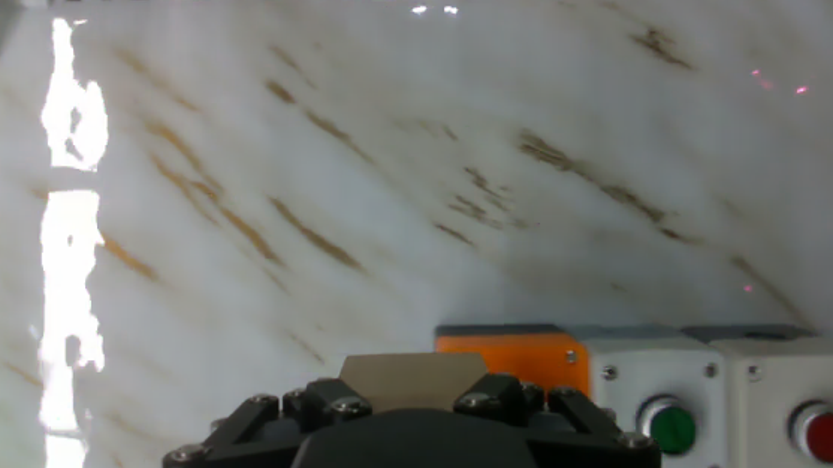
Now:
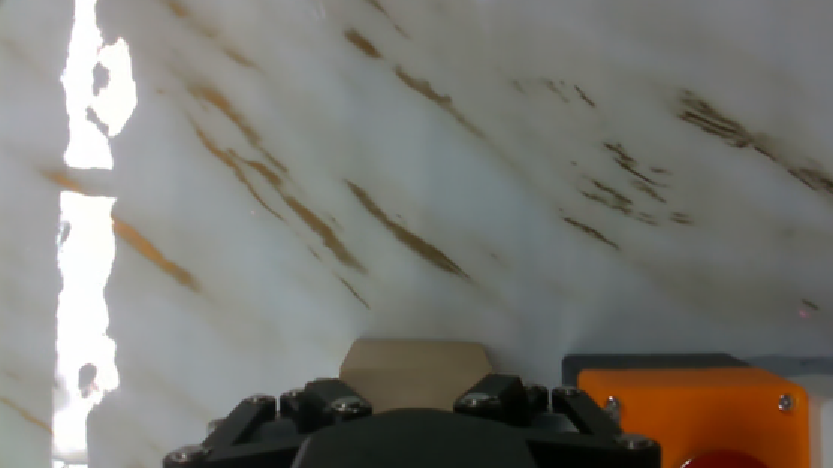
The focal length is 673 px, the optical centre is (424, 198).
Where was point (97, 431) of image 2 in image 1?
[80, 388]
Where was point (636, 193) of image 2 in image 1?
[488, 205]
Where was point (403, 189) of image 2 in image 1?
[313, 203]
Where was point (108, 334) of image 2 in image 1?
[92, 313]
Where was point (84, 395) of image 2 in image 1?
[70, 362]
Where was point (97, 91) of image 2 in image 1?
[74, 129]
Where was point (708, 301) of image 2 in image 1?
[541, 285]
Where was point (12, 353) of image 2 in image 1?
[13, 330]
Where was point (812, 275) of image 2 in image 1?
[618, 266]
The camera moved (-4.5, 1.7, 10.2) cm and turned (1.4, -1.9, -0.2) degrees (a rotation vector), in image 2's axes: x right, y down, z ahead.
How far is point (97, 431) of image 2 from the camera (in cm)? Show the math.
In image 1: (80, 388)
Lens distortion: small
Without the rotation = (80, 388) rotated by (-1.4, 1.9, 0.2) degrees = (105, 401)
Shift in y = 401 - 431 = -30 px
Pixels from centre = 401 - 198 = 203 px
Depth = (focal length * move down - pixels from centre * move ahead) / shift = (673 * 1.7 - 203 * 10.2) / (-30) = (1144.1 - 2070.6) / (-30) = -926.5 / (-30) = 30.9 cm
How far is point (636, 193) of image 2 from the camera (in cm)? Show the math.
In image 1: (488, 205)
Lens distortion: small
Without the rotation = (488, 205) rotated by (-1.4, 1.9, 0.2) degrees = (511, 222)
Shift in x = 511 - 636 = -125 px
Pixels from centre = 511 - 424 = 87 px
Depth = (focal length * move right - pixels from centre * move ahead) / shift = (673 * (-4.5) - 87 * 10.2) / (-125) = (-3028.5 - 887.4) / (-125) = -3915.9 / (-125) = 31.3 cm
